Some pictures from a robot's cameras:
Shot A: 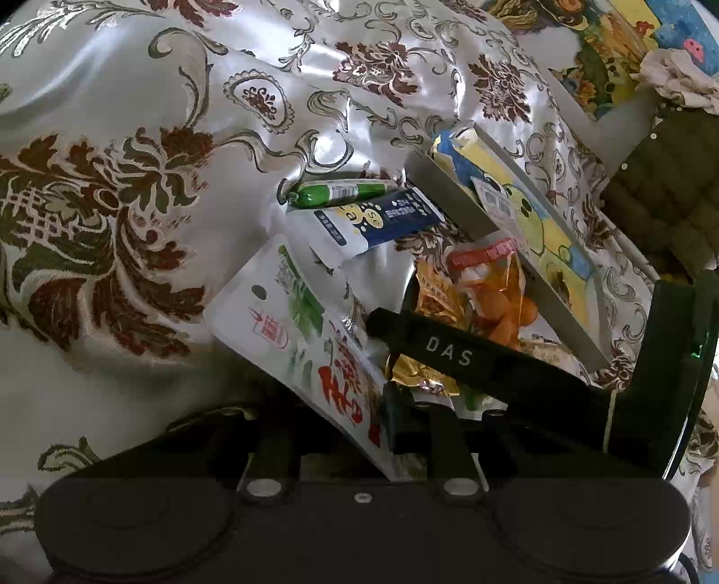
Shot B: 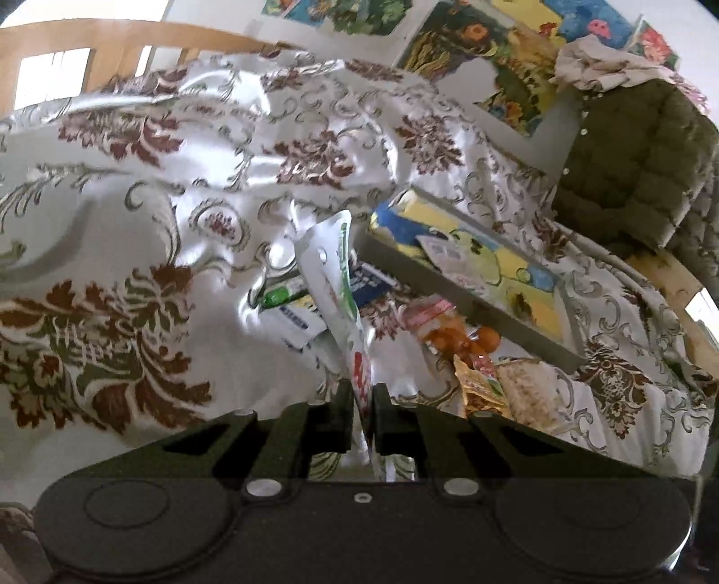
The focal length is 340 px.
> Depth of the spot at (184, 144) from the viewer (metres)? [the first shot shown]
0.159m.
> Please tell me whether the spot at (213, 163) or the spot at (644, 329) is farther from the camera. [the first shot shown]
The spot at (644, 329).
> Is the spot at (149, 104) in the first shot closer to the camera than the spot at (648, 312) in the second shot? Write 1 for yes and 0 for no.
1
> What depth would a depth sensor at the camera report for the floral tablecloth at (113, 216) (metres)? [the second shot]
0.199m.
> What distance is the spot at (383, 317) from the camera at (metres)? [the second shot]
0.325m.
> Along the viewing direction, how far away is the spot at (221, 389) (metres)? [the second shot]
0.198m.
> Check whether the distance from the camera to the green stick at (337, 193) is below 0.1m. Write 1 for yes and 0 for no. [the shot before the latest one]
0
